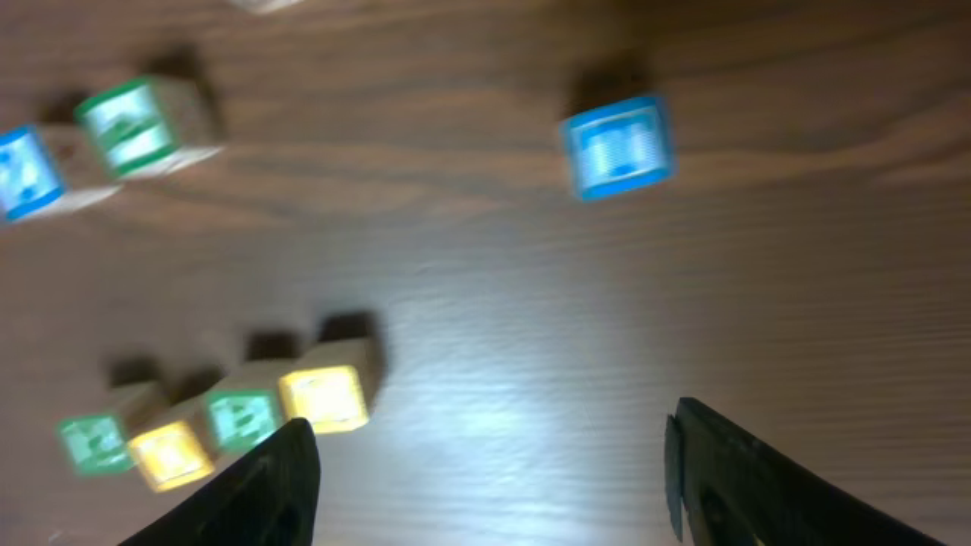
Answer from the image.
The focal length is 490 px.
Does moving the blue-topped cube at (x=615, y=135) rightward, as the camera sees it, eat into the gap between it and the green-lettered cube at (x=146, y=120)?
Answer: No.
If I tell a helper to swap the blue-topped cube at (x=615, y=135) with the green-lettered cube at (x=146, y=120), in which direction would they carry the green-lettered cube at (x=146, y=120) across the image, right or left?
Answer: Right.
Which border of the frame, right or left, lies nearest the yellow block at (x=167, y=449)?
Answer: Left.
